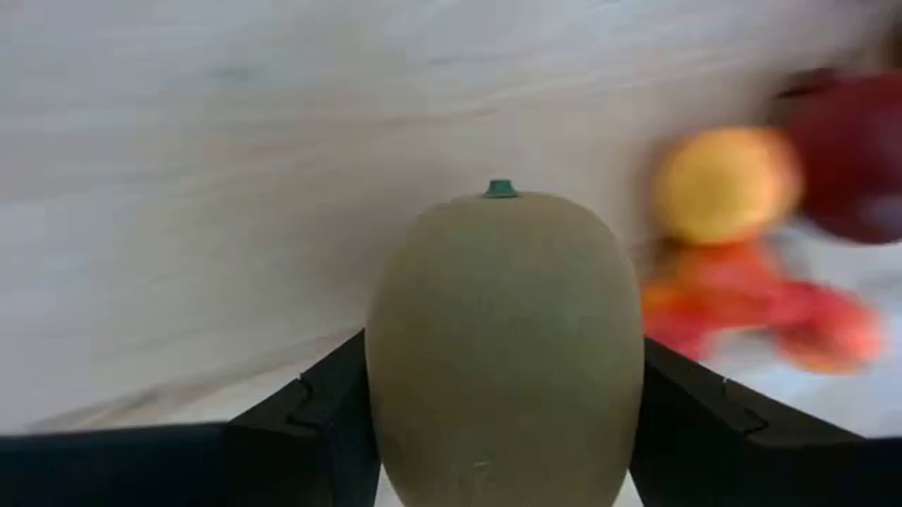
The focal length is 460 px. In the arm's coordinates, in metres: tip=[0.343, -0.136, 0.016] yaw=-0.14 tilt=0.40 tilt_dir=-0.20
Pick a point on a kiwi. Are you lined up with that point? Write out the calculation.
Kiwi: at (503, 351)
Where the gripper would land: (496, 337)
Gap right in the picture ≈ -0.017 m
Gap up in the picture ≈ 0.020 m (as if seen from straight overhead; perspective puts the point's pixel below the landing spot)
Picture right, in the arm's axes = (cos(yaw), sin(yaw)) = (cos(-0.14), sin(-0.14)) = (0.990, -0.140)
Picture up, in the arm's axes = (-sin(yaw), cos(yaw)) = (0.140, 0.990)
Move = gap right * picture right + gap up * picture up = -0.017 * (0.990, -0.140) + 0.020 * (0.140, 0.990) = (-0.014, 0.022) m
Target = tip + move = (0.343, -0.136) + (-0.014, 0.022) = (0.329, -0.114) m
Length of the move = sqrt((-0.014)^2 + 0.022^2) = 0.026 m
Lined up (within 0.02 m)? 0.026 >= 0.02, so no
